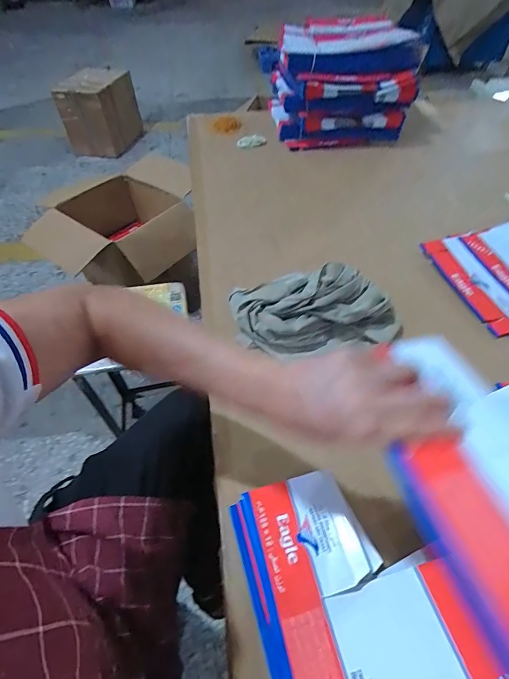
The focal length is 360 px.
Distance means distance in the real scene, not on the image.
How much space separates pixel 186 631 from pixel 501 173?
1555mm

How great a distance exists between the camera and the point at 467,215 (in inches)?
43.54

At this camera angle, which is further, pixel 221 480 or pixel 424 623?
pixel 221 480

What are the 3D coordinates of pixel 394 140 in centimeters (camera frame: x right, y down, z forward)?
(40.4, -57.3, 104.6)

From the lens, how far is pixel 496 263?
2.324 ft

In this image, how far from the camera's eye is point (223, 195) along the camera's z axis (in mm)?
1110

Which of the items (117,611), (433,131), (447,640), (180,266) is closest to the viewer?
(447,640)

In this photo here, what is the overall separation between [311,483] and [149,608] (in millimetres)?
239

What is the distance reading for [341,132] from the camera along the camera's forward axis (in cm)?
100.9

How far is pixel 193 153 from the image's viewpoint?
1.032 metres

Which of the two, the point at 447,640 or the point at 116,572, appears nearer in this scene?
the point at 447,640

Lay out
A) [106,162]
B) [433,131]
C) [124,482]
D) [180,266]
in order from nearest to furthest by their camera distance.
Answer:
[124,482] → [433,131] → [180,266] → [106,162]

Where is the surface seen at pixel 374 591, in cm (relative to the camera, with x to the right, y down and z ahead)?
(11.7, 24.6, 35.4)

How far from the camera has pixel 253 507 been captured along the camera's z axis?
15.93 inches

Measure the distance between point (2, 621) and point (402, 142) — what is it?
4.114ft

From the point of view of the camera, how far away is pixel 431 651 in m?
0.324

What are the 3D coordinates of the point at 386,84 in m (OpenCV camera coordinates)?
(0.335, -0.645, 0.921)

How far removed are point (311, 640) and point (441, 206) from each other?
45.25 inches

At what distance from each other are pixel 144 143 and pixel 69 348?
8.785ft

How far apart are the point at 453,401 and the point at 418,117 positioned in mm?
1126

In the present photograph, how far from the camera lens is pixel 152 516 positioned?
0.479 meters

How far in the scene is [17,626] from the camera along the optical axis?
0.185 meters

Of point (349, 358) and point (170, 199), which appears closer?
point (349, 358)
